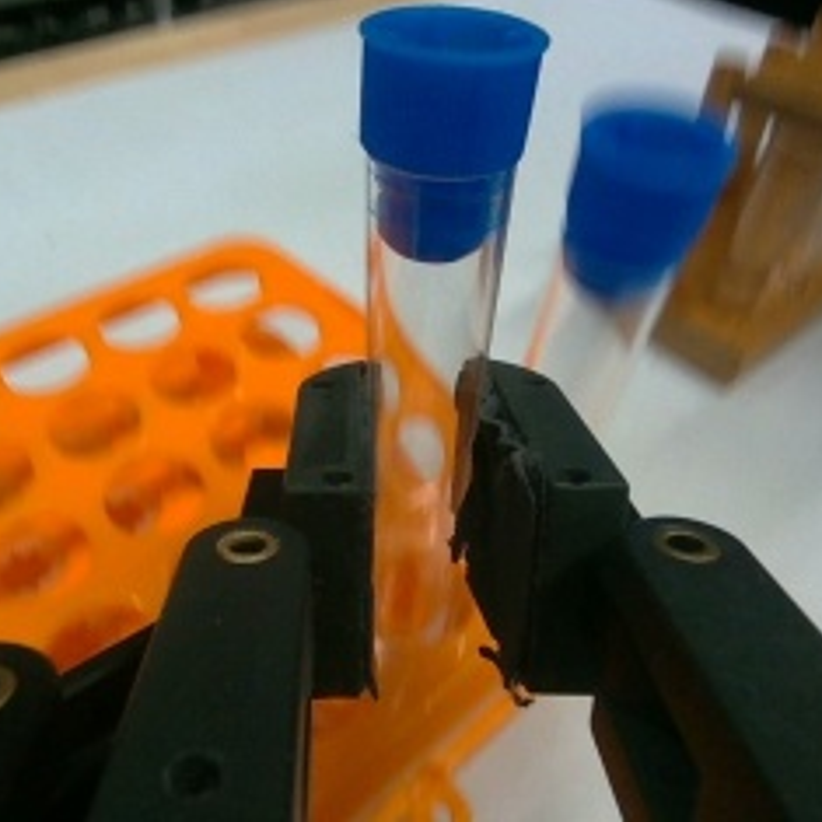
- If a depth image from this camera shows near things brighter, would the tube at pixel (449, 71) appear darker than the blue cap at pixel (655, 159)?
A: yes
B: no
- B
- Which way, right or left in the camera's view, would the blue cap at pixel (655, 159) move if kicked on the side turned away from the tube?
A: right
B: left
- B
- If you ran a tape measure from the lens to each object, which of the tube or the blue cap at pixel (655, 159) would give the larger reading?
A: the blue cap
B: the tube
- A
- If this image had been mistakenly mirrored left-to-right, on which side of the tube would the blue cap at pixel (655, 159) appear, right or left?
A: right
B: left
- B
